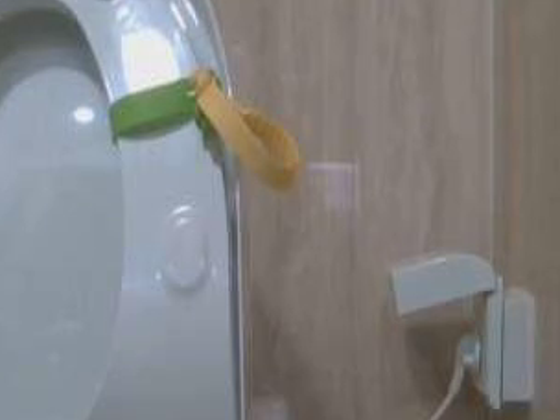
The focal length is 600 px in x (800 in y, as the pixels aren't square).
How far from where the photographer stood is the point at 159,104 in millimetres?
479

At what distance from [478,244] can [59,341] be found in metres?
0.530

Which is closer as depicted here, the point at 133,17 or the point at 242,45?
the point at 133,17

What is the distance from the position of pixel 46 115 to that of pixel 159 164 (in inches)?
5.47

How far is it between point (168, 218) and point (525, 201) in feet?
1.380

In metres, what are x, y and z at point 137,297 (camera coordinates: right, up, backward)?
(-0.103, -0.047, -0.437)

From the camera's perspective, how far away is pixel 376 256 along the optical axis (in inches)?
31.51

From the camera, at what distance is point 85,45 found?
1.786ft

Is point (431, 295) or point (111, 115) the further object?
point (431, 295)

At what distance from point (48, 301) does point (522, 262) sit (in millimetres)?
499

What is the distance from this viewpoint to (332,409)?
0.792 metres

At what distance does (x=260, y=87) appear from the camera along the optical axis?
0.824m

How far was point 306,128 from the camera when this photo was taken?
0.818m

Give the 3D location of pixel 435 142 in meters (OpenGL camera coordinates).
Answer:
(0.210, 0.068, -0.804)

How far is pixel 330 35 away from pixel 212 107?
41.0 centimetres

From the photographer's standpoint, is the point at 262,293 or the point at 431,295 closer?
the point at 431,295

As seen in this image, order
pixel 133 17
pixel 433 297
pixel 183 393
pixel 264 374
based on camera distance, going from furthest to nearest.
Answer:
1. pixel 264 374
2. pixel 433 297
3. pixel 133 17
4. pixel 183 393

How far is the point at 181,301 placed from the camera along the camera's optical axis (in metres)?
0.430

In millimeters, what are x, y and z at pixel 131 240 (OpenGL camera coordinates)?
(-110, -17, -452)

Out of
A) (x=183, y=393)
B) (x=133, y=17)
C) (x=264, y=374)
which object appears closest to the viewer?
(x=183, y=393)

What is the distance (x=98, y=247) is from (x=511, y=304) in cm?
42.5

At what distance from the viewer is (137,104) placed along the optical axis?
18.98 inches

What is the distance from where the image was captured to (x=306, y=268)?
2.648ft
